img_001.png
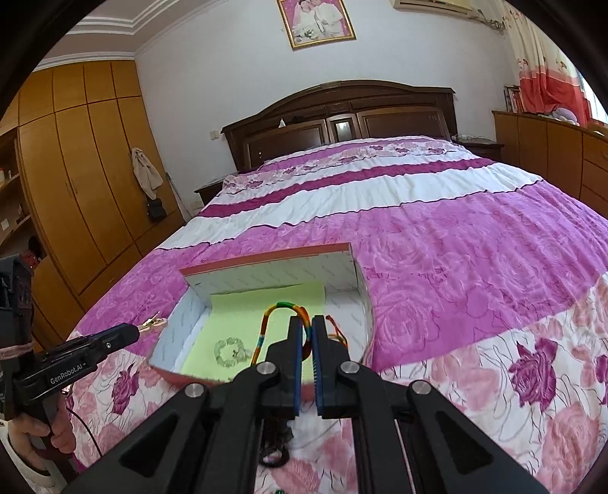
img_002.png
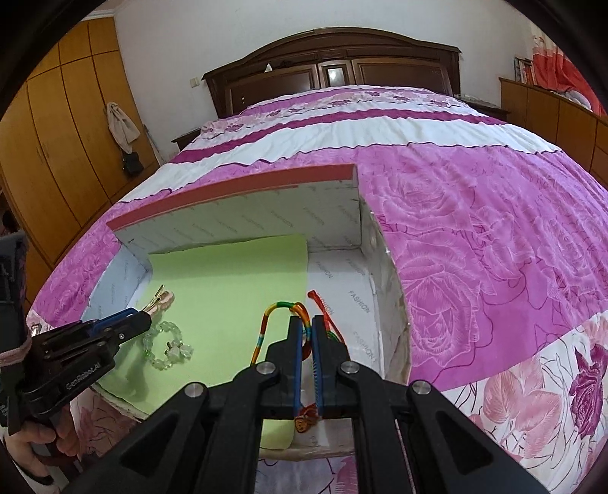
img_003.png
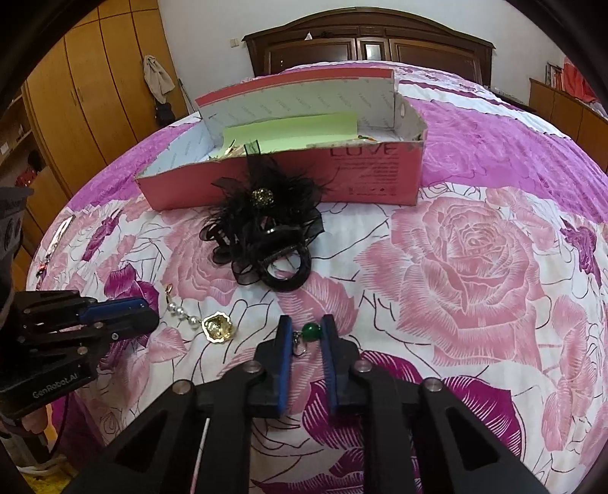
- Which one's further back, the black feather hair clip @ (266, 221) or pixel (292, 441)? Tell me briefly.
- The black feather hair clip @ (266, 221).
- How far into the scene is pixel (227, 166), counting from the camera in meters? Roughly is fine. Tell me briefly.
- 0.15 m or so.
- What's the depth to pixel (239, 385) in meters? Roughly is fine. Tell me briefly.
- 0.07 m from the camera.
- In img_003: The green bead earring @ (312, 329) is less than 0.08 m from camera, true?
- Nope.
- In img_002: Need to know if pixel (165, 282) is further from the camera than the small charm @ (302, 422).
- Yep.
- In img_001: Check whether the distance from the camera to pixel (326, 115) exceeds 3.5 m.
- Nope.
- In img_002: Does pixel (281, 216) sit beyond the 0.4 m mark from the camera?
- Nope.
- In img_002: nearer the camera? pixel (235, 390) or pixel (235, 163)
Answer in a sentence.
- The closer one is pixel (235, 390).
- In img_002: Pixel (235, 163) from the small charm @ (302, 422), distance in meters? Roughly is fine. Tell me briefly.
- ~0.47 m
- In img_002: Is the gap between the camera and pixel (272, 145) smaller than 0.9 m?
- Yep.
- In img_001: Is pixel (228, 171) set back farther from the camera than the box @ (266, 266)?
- Yep.
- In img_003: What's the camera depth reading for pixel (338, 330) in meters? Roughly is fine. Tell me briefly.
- Maybe 0.11 m.
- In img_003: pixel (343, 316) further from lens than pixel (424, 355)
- Yep.
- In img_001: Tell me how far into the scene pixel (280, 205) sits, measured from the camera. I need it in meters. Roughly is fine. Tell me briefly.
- Estimated at 0.71 m.
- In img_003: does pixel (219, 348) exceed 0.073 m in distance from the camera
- Yep.
